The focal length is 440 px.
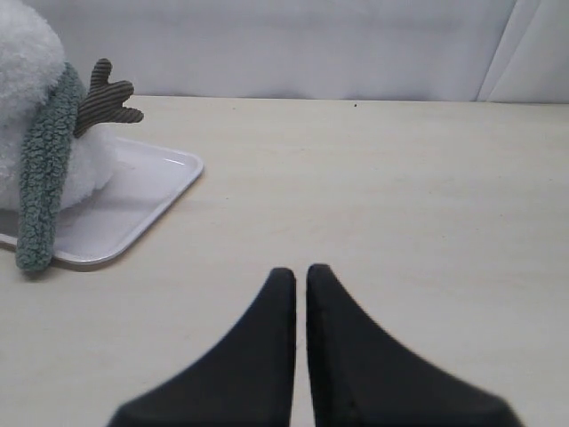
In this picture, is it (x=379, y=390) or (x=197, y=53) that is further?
(x=197, y=53)

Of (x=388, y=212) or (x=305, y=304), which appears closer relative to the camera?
(x=305, y=304)

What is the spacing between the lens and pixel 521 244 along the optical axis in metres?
0.425

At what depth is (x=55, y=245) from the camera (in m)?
0.385

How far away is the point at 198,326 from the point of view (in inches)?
12.79

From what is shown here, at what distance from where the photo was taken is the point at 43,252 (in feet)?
1.115

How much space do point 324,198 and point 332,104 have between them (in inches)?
10.17

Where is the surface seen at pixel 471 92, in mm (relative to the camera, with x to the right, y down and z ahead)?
(301, -165, 708)

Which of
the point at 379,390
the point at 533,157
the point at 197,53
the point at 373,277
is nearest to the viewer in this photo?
the point at 379,390

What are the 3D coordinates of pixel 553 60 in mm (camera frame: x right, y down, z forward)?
(414, -208, 678)

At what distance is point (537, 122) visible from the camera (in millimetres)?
664

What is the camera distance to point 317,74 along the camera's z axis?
0.677 m

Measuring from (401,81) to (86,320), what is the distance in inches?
22.11

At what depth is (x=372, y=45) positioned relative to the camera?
0.655m

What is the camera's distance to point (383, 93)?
70.2cm

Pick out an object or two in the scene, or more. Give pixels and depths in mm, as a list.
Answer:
- tray (133, 208): 434 mm
- snowman (27, 63): 334 mm
- scarf (43, 177): 343 mm

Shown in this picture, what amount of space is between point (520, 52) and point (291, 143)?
392 millimetres

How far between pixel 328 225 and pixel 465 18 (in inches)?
16.28
